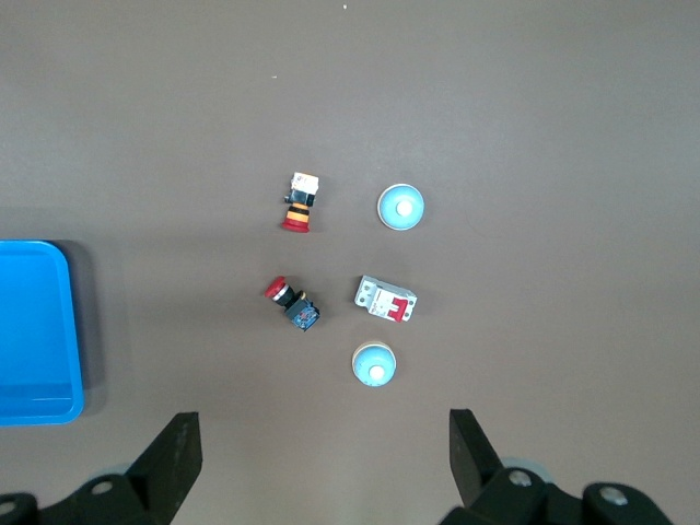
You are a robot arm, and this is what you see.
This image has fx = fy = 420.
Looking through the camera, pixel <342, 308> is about 62 cm away.
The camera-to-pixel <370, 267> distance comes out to 61 cm.
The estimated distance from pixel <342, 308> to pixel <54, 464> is 50 cm.
